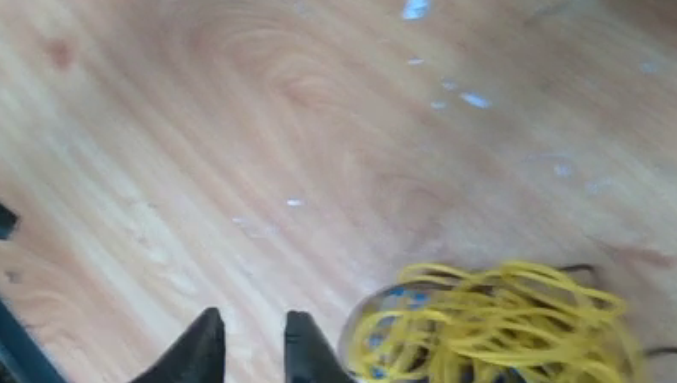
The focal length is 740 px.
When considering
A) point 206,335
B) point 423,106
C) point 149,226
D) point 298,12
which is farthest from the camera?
point 149,226

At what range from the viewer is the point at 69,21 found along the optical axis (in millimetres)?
341

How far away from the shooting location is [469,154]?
26.0 cm

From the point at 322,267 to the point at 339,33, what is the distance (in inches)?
3.51

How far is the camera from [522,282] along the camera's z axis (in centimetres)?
23.0

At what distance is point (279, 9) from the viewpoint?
0.965 ft

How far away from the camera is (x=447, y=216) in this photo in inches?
10.34

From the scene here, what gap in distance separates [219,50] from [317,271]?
100 millimetres

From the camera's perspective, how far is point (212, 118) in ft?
1.00

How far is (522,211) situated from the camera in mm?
252

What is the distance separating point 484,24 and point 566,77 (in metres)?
0.03

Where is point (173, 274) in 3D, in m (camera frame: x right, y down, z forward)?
(-0.071, 0.036, 0.310)

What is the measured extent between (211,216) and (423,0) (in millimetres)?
119

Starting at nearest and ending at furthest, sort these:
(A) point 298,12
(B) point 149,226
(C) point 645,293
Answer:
(C) point 645,293 → (A) point 298,12 → (B) point 149,226

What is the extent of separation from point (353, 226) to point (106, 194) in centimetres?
12.1

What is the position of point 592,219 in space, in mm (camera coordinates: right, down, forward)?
(81, 9, 243)

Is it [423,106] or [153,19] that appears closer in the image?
[423,106]

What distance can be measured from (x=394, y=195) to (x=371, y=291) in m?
0.04

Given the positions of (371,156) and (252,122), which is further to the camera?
(252,122)

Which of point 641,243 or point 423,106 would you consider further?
point 423,106

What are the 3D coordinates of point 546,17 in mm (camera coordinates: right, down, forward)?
(68, -57, 252)

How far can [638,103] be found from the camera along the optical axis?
0.24 metres

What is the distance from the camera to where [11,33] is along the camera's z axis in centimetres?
35.6
